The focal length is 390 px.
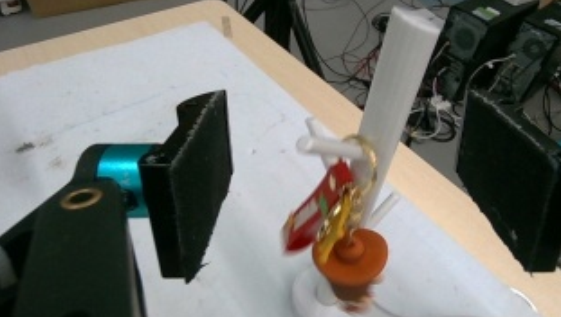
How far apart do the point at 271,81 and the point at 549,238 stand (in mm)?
466

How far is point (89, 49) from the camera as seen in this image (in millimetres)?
572

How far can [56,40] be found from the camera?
0.588 m

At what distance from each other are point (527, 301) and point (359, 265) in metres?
0.227

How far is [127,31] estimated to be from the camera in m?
0.608

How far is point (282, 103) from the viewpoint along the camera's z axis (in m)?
0.491

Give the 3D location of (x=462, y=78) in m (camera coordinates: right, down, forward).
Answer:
(0.692, -0.305, 1.420)

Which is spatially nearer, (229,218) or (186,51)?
(229,218)

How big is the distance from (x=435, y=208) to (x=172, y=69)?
37.1cm

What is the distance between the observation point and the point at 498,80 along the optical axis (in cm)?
146.7

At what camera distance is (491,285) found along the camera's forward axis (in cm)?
33.8

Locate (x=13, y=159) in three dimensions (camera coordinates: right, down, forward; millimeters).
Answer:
(-266, 0, 415)

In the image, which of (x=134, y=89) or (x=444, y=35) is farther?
(x=444, y=35)

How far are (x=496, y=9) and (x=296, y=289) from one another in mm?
1401

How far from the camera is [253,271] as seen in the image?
344 millimetres

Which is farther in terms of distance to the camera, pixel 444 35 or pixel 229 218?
pixel 444 35

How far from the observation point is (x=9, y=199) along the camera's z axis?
0.384 meters

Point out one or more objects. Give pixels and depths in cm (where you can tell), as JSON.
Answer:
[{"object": "gold ring", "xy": [363, 161]}, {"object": "red tag", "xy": [314, 213]}, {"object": "short peg", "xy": [321, 143]}, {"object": "white post", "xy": [394, 105], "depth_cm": 15.8}]
